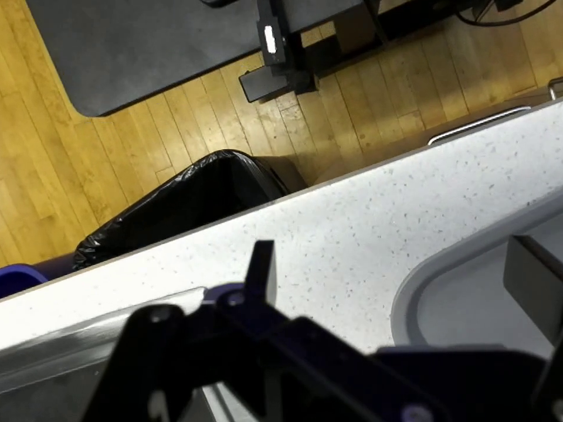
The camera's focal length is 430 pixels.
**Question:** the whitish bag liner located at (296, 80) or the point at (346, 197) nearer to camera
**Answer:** not in the image

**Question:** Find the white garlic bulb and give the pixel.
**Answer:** not in frame

